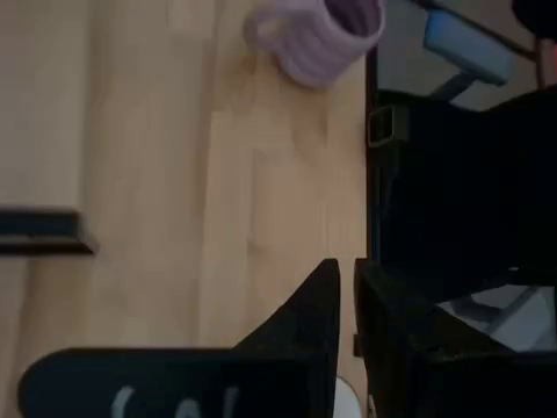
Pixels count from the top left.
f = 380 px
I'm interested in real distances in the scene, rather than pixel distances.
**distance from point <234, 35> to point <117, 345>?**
13.1 inches.

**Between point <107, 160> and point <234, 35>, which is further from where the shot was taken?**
Point <234, 35>.

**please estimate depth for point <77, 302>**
12.9 inches.

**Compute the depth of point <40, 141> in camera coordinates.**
13.1 inches.

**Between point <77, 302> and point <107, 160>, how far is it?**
4.9 inches.

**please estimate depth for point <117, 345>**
13.2 inches.

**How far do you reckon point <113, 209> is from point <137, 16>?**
7.5 inches.

